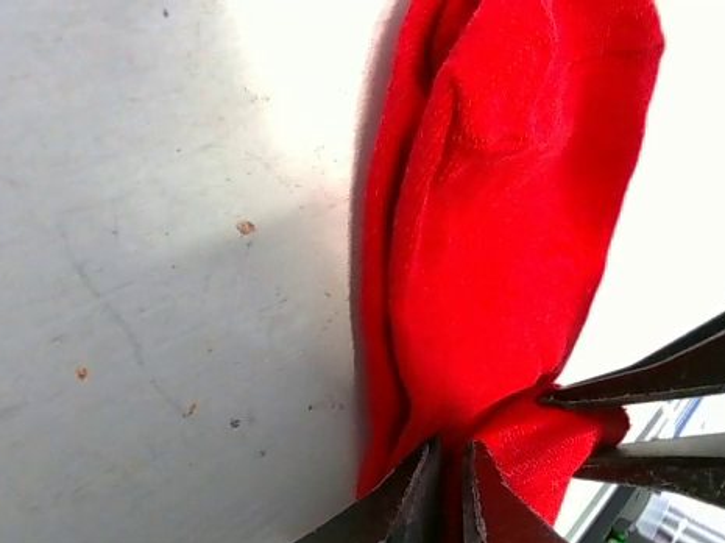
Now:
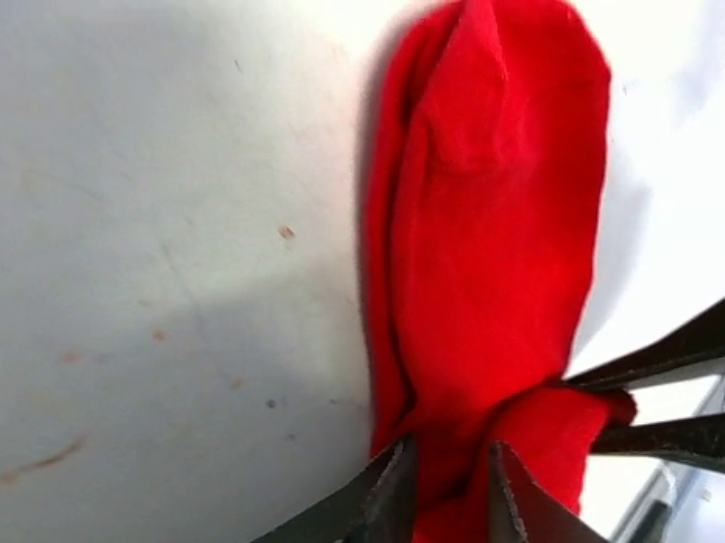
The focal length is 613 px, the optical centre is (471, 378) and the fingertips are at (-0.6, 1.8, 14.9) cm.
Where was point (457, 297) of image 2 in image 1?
[464, 282]
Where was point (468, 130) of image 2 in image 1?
[501, 100]
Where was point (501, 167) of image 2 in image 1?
[532, 147]
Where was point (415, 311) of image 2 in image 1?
[413, 306]
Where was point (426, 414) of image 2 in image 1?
[424, 422]
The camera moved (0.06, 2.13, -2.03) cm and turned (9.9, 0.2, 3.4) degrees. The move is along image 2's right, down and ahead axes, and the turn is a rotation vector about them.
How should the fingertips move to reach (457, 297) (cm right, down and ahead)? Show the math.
Same point in image 1: (464, 282)
Lens distortion: small
With the camera's turn undone = (464, 282) rotated by (-9.9, -0.2, -3.4) degrees = (459, 389)
Parallax in y = 389 - 297 = 92 px
Pixels from centre = 389 - 378 = 11 px
Depth = (focal length · move down - pixels from centre · move ahead) / parallax = (613 · 2.13 - 11 · (-2.03)) / 92 = (1305.69 - (-22.33)) / 92 = 1328.02 / 92 = 14.4 cm
Right of the camera = (x - centre x) · depth / focal length = (457 - 471) · 14.4 / 613 = -0.3 cm
Down from the camera = (y - centre y) · depth / focal length = (297 - 378) · 14.4 / 613 = -1.9 cm
Offset = (right, down, depth) - fingertips = (-0.3, -1.9, 14.4) - (-0.6, 1.8, 14.9) = (0.3, -3.7, -0.5) cm
Between the fingers? no
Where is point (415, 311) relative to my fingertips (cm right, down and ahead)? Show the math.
Same point in image 1: (413, 306)
Lens distortion: small
With the camera's turn undone = (413, 306) rotated by (-9.9, -0.2, -3.4) degrees = (410, 416)
Parallax in y = 416 - 311 = 105 px
Pixels from centre = 416 - 378 = 38 px
Depth = (focal length · move down - pixels from centre · move ahead) / parallax = (613 · 2.13 - 38 · (-2.03)) / 105 = (1305.69 - (-77.14)) / 105 = 1382.83 / 105 = 13.2 cm
Right of the camera = (x - centre x) · depth / focal length = (415 - 471) · 13.2 / 613 = -1.2 cm
Down from the camera = (y - centre y) · depth / focal length = (311 - 378) · 13.2 / 613 = -1.4 cm
Offset = (right, down, depth) - fingertips = (-1.2, -1.4, 13.2) - (-0.6, 1.8, 14.9) = (-0.6, -3.2, -1.7) cm
Between the fingers? no
